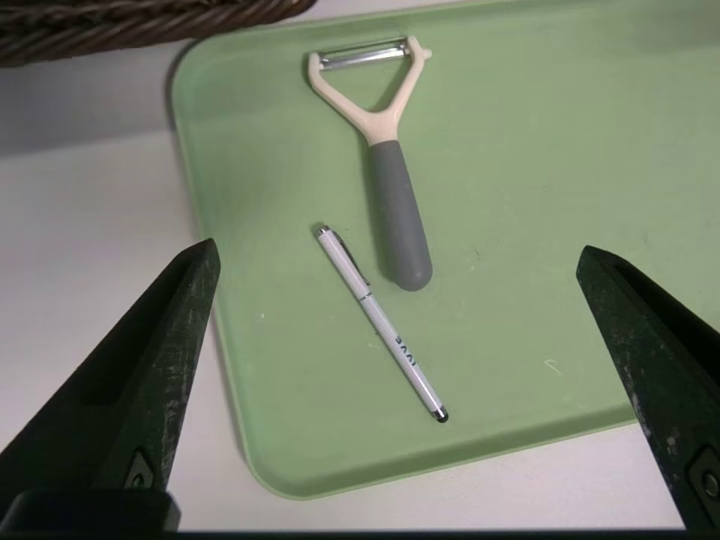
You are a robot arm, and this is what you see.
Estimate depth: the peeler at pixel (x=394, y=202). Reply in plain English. From where the picture was taken, the peeler at pixel (x=394, y=202) is about 27.2 cm away.
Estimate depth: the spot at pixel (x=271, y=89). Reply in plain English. From where the picture was taken, the spot at pixel (x=271, y=89) is about 27.7 cm away.
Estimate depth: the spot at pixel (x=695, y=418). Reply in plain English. From where the picture was taken, the spot at pixel (x=695, y=418) is about 7.8 cm away.
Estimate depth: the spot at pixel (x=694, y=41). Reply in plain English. From where the picture was taken, the spot at pixel (x=694, y=41) is about 30.9 cm away.
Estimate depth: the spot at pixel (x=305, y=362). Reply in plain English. From where the picture was taken, the spot at pixel (x=305, y=362) is about 28.8 cm away.
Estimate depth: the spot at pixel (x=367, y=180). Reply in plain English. From where the picture was taken, the spot at pixel (x=367, y=180) is about 28.7 cm away.
